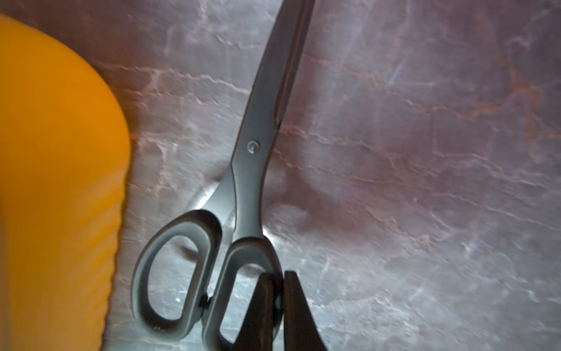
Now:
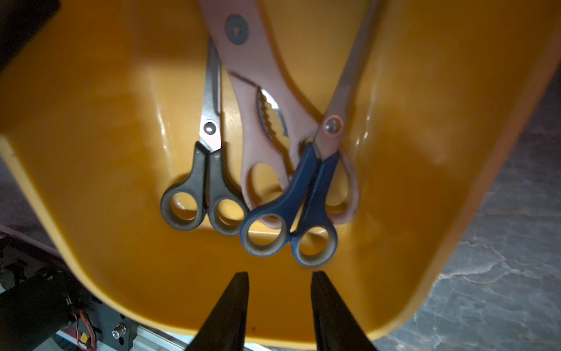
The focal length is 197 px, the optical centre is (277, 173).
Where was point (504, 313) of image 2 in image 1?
out of view
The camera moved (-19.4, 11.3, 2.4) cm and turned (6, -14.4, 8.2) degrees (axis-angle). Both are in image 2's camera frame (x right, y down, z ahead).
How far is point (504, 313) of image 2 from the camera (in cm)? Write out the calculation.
Match in image 1: out of view, so can't triangulate
Depth by eye ≈ 13.6 cm
